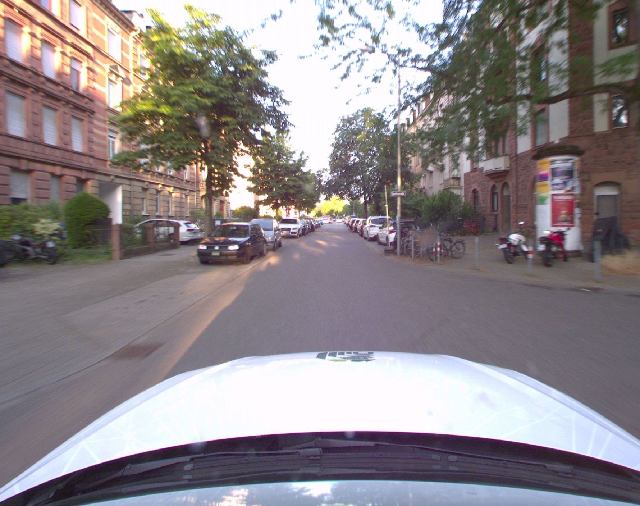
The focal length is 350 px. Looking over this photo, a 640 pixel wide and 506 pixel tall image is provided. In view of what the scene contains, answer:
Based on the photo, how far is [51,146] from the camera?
1908 centimetres

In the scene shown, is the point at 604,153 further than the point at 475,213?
No

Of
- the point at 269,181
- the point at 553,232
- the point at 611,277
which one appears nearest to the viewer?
the point at 611,277

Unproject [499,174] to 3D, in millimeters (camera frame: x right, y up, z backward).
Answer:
(12483, 5325, -22982)

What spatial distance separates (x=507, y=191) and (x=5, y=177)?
93.9 ft

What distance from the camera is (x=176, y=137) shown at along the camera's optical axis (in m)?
12.2

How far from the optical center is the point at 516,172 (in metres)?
21.5

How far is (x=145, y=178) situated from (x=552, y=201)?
2751cm

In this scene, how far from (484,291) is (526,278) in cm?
253

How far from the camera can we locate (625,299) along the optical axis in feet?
21.0

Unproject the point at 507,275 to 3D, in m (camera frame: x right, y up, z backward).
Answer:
(5.25, -0.60, -9.51)

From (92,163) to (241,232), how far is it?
534 inches

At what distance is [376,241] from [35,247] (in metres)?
16.4

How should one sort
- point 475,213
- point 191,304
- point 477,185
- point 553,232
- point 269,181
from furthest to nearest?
point 269,181
point 477,185
point 475,213
point 553,232
point 191,304

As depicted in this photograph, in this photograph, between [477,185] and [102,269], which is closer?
[102,269]

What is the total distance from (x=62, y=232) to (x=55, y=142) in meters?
8.68

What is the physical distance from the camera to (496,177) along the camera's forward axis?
23791 millimetres

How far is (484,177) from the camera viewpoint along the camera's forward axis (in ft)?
87.2

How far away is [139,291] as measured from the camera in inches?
331

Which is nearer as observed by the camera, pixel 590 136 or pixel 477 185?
pixel 590 136

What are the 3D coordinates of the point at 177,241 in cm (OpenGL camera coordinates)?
(-732, 67, -1854)

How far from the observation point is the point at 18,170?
17431 mm

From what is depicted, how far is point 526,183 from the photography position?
20.6 meters
